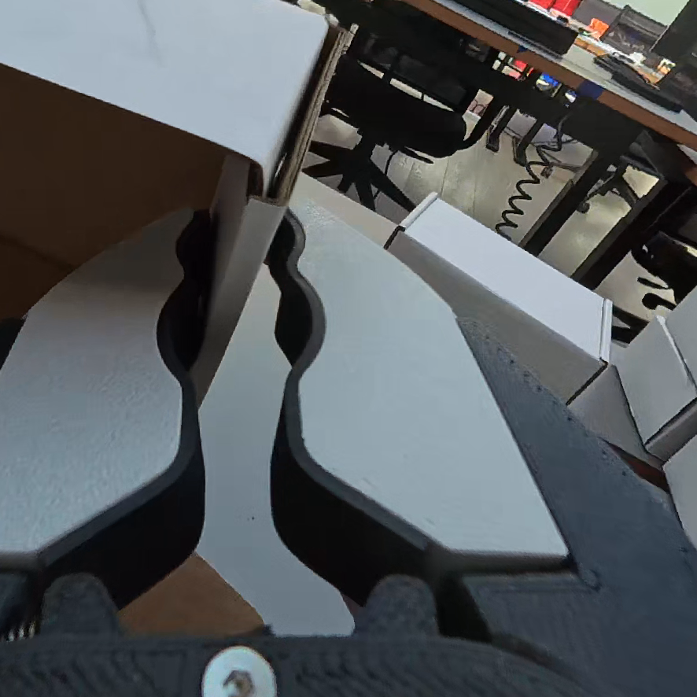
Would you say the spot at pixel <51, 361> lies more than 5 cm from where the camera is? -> yep
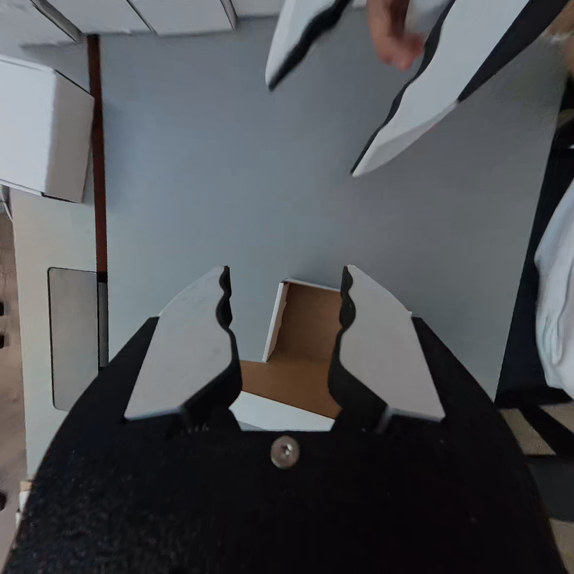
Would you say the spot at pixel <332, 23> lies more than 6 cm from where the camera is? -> yep
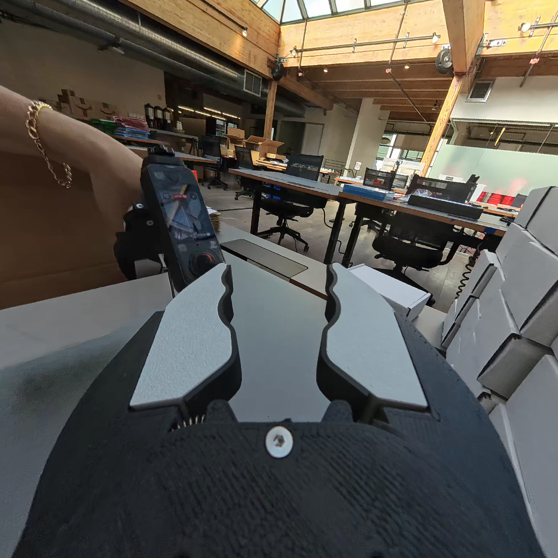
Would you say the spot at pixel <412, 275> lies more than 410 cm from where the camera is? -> nope
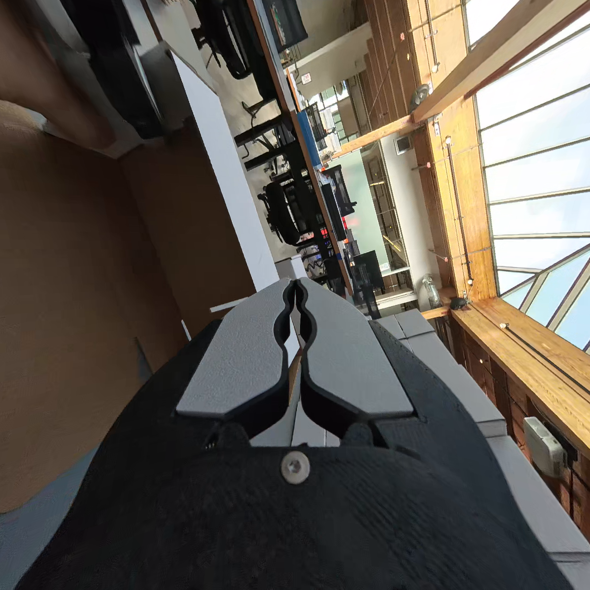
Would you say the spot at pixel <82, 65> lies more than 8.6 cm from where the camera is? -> yep
